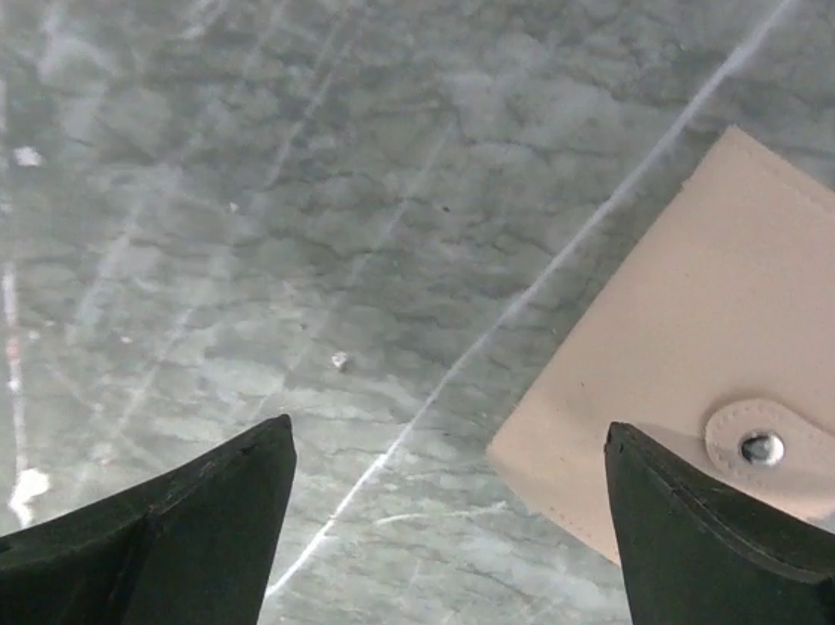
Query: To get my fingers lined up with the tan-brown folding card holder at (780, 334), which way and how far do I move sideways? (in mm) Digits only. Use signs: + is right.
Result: +79
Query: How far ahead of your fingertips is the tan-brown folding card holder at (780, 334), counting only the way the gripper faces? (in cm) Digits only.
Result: 1.9
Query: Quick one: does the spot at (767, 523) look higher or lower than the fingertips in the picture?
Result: lower
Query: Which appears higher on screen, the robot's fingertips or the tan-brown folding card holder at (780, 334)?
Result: the tan-brown folding card holder at (780, 334)
